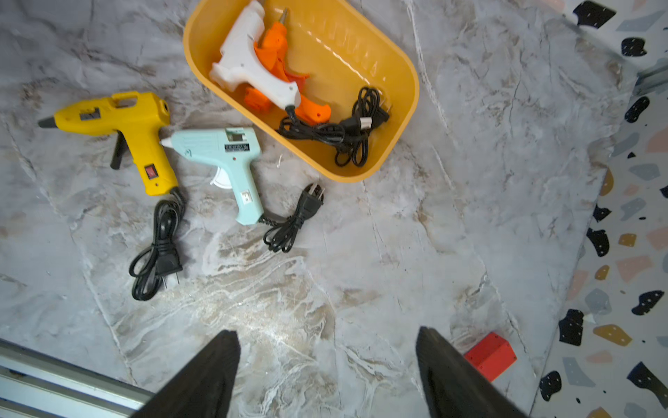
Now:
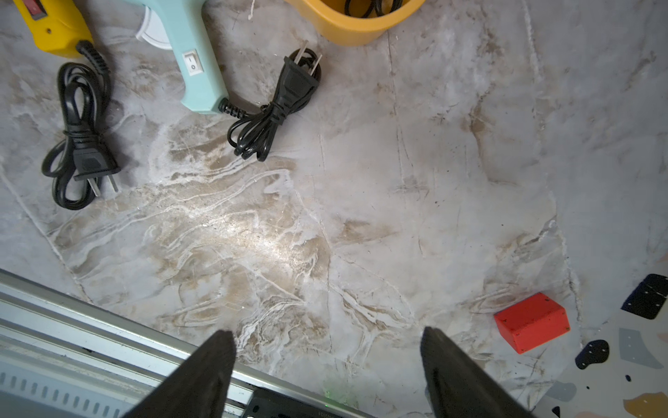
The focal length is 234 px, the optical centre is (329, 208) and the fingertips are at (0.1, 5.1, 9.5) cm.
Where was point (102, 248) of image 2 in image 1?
[155, 332]
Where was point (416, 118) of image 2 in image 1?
[384, 216]
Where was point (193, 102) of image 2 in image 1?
[244, 219]
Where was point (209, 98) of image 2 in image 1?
[255, 217]
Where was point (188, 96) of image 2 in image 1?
[241, 216]
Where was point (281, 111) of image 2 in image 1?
[300, 221]
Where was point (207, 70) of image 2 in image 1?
[254, 200]
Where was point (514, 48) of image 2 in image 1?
[434, 173]
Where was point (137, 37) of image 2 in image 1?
[207, 181]
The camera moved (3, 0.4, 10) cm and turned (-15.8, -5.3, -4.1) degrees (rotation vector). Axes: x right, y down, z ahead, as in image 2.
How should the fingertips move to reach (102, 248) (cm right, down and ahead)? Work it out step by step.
Match in image 1: (155, 332)
Lens distortion: small
Without the rotation = (155, 332) rotated by (15.8, 5.3, 4.1) degrees = (195, 244)
Shift in x = 195 - 102 = 93 px
Pixels from centre = 195 - 329 = -134 px
Depth = (focal length * move right - pixels from centre * move ahead) / shift = (234 * 3 - (-134) * 10) / 93 = (702 - (-1340)) / 93 = 2042 / 93 = 22.0 cm
Right of the camera: about -21.4 cm
Down from the camera: about 3.6 cm
Offset = (right, down, depth) - fingertips = (-21.4, 3.6, 22.0) - (0.1, 5.1, 9.5) = (-21.5, -1.5, 12.5) cm
Between the fingers? no
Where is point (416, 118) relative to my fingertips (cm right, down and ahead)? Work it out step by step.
Match in image 1: (384, 216)
Lens distortion: small, but non-square pixels can throw off triangulation
Depth by eye: about 21.1 cm
Right of the camera: about 7.9 cm
Down from the camera: about -7.5 cm
Offset = (right, down, depth) - fingertips = (7.9, -7.5, 21.1) - (0.1, 5.1, 9.5) = (7.8, -12.6, 11.6) cm
Between the fingers? no
